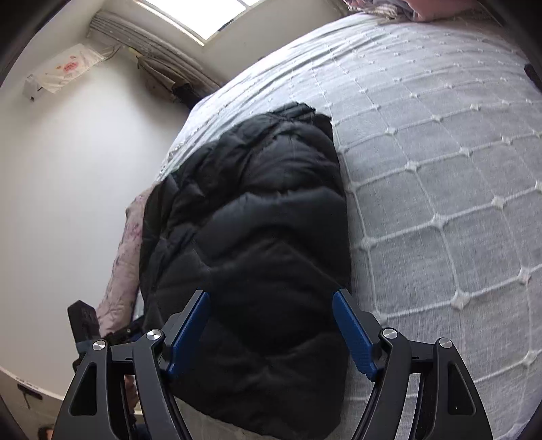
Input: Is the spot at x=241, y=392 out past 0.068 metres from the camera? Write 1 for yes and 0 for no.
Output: 1
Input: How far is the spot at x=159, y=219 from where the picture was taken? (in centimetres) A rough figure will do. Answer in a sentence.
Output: From the viewpoint of this photo, the spot at x=159, y=219 is 23 centimetres away.
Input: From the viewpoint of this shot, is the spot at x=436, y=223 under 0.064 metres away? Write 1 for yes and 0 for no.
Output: 0
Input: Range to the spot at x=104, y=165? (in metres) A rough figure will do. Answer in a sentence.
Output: The camera is separated from the spot at x=104, y=165 by 1.09 metres.
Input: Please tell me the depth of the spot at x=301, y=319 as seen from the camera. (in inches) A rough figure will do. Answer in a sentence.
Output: Relative to the camera, the spot at x=301, y=319 sits at a depth of 5 inches.
